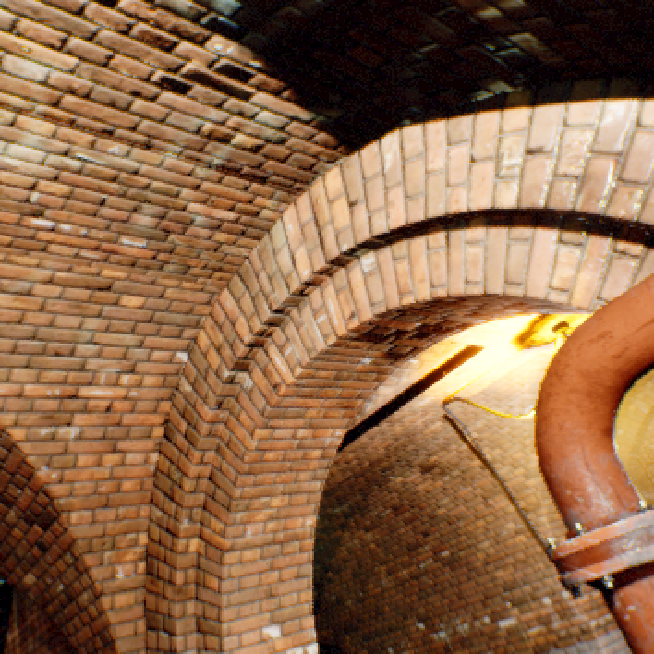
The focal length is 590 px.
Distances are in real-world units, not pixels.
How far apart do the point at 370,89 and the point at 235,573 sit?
2769 millimetres

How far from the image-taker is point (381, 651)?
29.4 feet

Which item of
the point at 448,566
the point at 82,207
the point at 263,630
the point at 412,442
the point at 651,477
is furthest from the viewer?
the point at 651,477

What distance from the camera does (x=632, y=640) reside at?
1.61m

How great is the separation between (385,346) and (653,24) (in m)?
1.86

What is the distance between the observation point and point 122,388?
3.57 metres

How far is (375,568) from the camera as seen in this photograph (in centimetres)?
876

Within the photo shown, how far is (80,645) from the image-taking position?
399cm

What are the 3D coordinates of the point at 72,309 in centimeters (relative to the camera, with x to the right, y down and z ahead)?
(-139, -9, 311)

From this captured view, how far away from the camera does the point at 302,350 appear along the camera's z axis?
10.1ft

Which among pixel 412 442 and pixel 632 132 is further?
pixel 412 442

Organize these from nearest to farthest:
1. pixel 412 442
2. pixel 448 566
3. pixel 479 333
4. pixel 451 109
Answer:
1. pixel 451 109
2. pixel 479 333
3. pixel 412 442
4. pixel 448 566

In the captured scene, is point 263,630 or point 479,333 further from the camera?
point 479,333

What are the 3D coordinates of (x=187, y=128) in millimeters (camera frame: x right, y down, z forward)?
(-592, -826, 2449)

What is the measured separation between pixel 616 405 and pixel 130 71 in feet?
6.38

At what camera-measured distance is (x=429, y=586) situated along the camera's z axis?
8323 mm

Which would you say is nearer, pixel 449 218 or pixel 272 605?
pixel 449 218

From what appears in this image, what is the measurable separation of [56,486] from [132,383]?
2.55ft

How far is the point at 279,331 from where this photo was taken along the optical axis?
319 cm

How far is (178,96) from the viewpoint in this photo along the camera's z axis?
226 cm

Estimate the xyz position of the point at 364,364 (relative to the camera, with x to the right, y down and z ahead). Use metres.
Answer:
(0.19, 0.21, 3.30)

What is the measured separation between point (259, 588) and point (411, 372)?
86.3 inches

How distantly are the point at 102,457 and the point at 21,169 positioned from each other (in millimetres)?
1948
